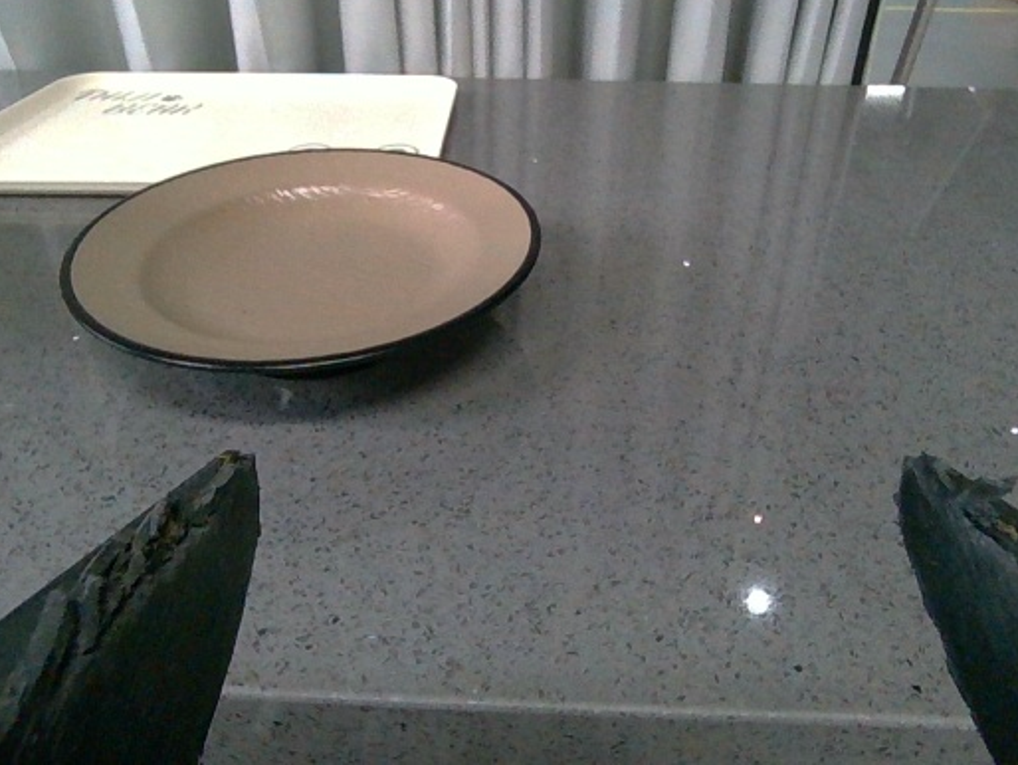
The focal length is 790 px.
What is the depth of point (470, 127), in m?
0.660
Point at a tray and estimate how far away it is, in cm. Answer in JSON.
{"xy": [98, 131], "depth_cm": 64.5}
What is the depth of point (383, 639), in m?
0.246
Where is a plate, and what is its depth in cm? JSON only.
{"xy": [305, 260], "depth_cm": 41.8}
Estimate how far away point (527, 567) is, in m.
0.271
